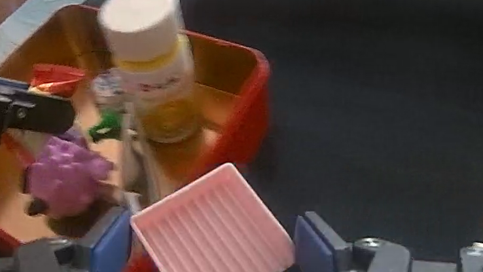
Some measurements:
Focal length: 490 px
### Suppose the purple toy gets nudged to the left in the picture; would it end up more centred?
No

### If the image were rotated by two quarter turns, would the purple toy sit on the left or right?
Right

